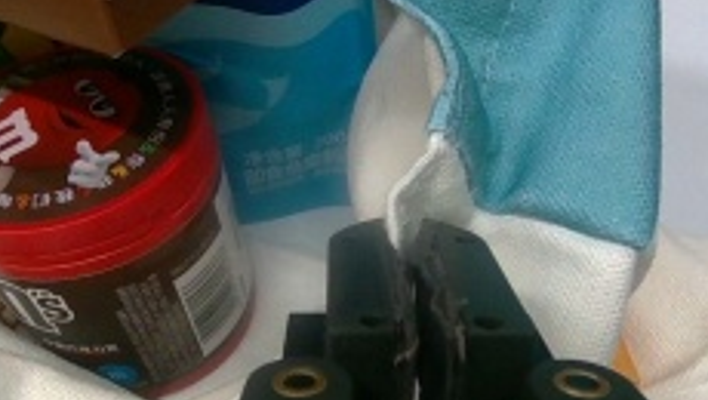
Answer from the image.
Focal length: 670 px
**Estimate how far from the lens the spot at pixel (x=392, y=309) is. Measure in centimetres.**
around 8.3 cm

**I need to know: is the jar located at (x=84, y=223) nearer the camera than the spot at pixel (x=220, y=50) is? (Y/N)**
Y

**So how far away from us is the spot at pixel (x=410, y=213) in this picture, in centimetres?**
around 11.2 cm

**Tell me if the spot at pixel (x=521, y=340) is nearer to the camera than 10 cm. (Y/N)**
Y

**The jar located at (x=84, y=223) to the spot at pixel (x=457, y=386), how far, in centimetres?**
around 8.5 cm

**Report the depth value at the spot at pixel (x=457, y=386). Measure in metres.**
around 0.077 m

